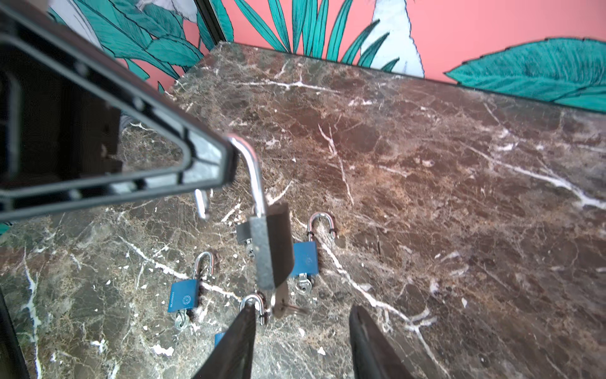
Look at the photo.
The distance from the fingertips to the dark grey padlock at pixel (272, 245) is 3.7 cm.
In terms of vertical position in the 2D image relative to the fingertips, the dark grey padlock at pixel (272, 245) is further up.
